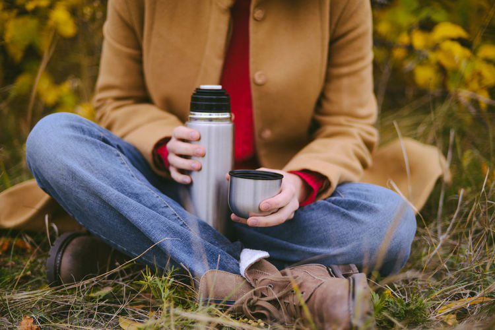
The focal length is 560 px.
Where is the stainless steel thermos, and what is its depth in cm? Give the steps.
Pixel: (214, 158)
Edge pixels: (212, 85), (212, 225)
Span in pixels = 225 - 85 = 140 px
Real span ≈ 23.5 cm
Distance = focal length · real span / span in pixels = 560 · 23.5 / 140 = 94.0 cm
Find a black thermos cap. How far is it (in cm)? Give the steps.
Pixel: (210, 99)
Edge pixels: (191, 99), (230, 99)
Span in pixels = 230 - 191 = 39 px
Real span ≈ 6.4 cm
Distance = focal length · real span / span in pixels = 560 · 6.4 / 39 = 91.9 cm
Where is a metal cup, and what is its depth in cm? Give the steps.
Pixel: (251, 191)
Edge pixels: (229, 206), (279, 173)
Span in pixels = √((279 - 229)² + (206 - 173)²) = 60 px
Real span ≈ 9.2 cm
Distance = focal length · real span / span in pixels = 560 · 9.2 / 60 = 85.9 cm
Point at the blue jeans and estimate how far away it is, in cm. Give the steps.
Pixel: (182, 235)
Edge pixels: (32, 171), (409, 251)
Span in pixels = √((409 - 32)² + (251 - 171)²) = 385 px
Real span ≈ 66.2 cm
Distance = focal length · real span / span in pixels = 560 · 66.2 / 385 = 96.3 cm
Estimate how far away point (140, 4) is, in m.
1.103
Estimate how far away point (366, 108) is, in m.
1.165
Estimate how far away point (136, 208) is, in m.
0.899
